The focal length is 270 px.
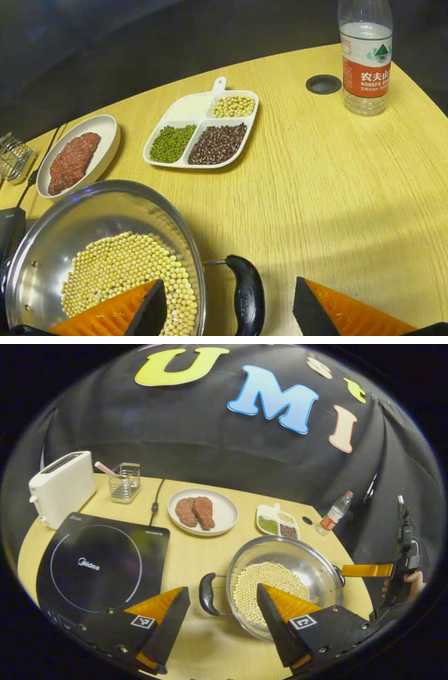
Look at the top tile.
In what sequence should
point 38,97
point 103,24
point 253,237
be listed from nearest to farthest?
point 253,237, point 103,24, point 38,97

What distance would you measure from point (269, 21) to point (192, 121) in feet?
0.906

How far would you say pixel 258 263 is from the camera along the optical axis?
0.754 feet

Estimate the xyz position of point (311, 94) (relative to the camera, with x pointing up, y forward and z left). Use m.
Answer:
(0.124, 0.365, -0.128)

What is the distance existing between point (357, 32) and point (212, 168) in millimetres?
250

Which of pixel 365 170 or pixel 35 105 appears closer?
pixel 365 170

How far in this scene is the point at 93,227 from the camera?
296 millimetres

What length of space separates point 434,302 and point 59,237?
41.3 centimetres

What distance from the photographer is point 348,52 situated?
25.0cm

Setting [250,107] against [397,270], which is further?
[250,107]

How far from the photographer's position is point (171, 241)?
0.857 ft

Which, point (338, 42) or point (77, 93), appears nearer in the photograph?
point (338, 42)

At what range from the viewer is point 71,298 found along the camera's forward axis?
0.853 ft

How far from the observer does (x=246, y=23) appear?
437 mm

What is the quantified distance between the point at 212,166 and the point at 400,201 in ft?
0.689

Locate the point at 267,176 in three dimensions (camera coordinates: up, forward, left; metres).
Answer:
(-0.010, 0.295, -0.049)

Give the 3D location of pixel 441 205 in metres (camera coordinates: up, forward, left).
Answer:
(-0.040, 0.194, -0.212)

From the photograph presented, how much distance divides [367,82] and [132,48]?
449 millimetres

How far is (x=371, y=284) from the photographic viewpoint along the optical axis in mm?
178

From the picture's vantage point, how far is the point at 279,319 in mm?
187

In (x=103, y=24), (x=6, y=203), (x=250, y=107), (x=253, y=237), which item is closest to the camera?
(x=253, y=237)

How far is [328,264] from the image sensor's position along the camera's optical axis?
20.6 cm

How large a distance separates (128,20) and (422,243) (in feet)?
1.959
